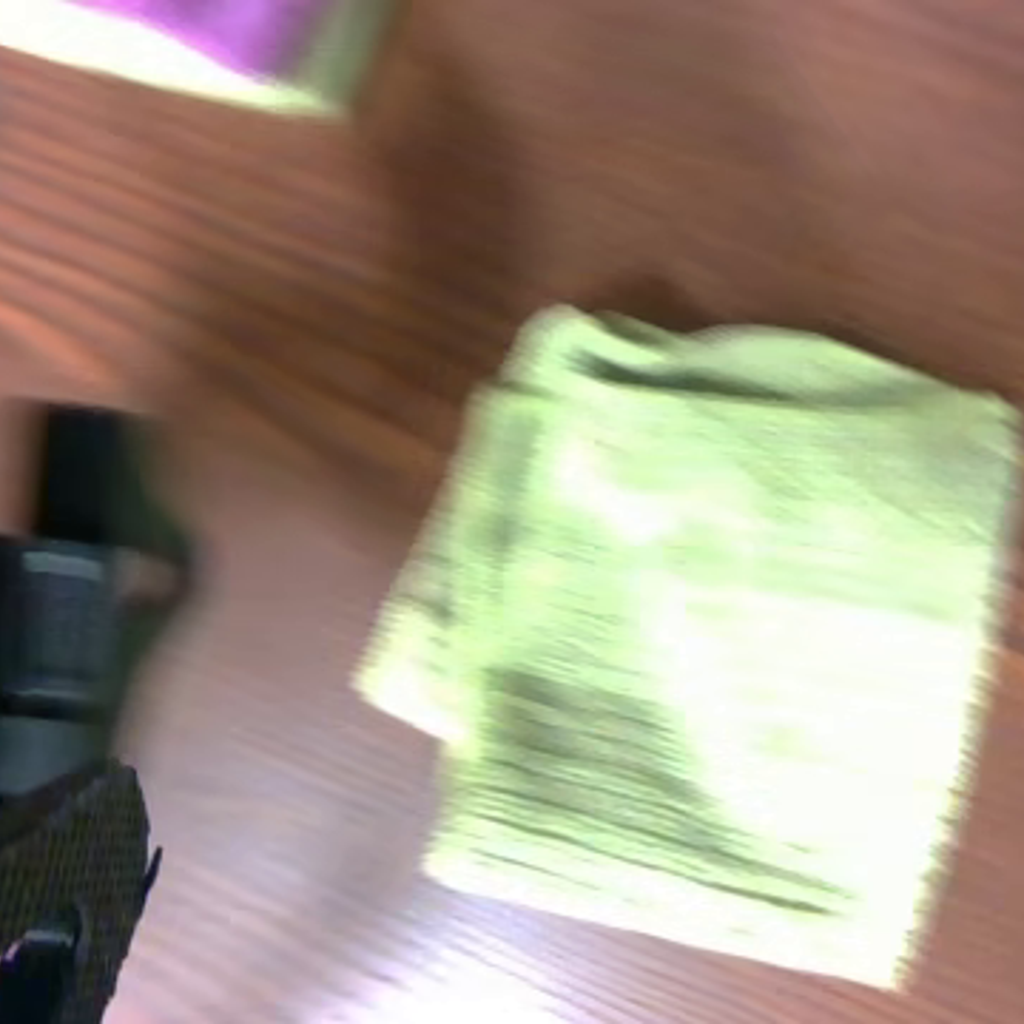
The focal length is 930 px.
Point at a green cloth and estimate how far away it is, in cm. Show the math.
Location: (692, 607)
Edges: (616, 927), (758, 329)
Size in pixels = √((758 - 616)² + (927 - 329)²) = 615 px
Actual size ≈ 17.0 cm
Depth = focal length · actual size / size in pixels = 930 · 17.0 / 615 = 25.7 cm
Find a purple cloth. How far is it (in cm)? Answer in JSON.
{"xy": [268, 41], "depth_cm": 29.4}
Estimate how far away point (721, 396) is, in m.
0.269
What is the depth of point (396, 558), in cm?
29.4
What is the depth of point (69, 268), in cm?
32.2
